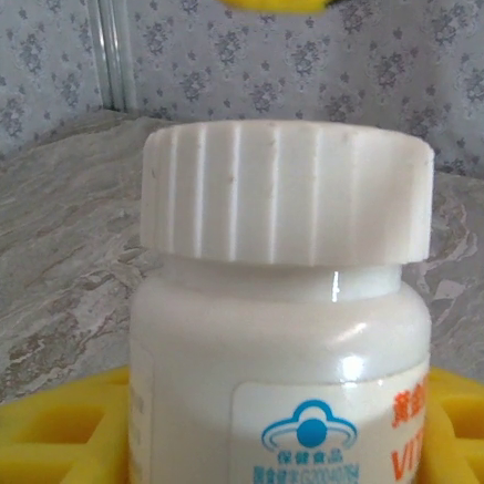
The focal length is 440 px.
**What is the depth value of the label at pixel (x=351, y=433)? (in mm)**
I'd say 49 millimetres.

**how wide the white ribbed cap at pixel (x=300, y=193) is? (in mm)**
Approximately 15 millimetres.

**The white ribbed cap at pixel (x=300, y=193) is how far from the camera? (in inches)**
The camera is 1.8 inches from the white ribbed cap at pixel (x=300, y=193).

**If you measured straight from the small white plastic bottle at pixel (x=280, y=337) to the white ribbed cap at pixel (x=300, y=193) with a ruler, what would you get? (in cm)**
approx 1.6 centimetres

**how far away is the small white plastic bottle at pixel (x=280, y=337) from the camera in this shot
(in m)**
Looks like 0.048 metres.

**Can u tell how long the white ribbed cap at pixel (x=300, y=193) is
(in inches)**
I make the white ribbed cap at pixel (x=300, y=193) about 1.5 inches.

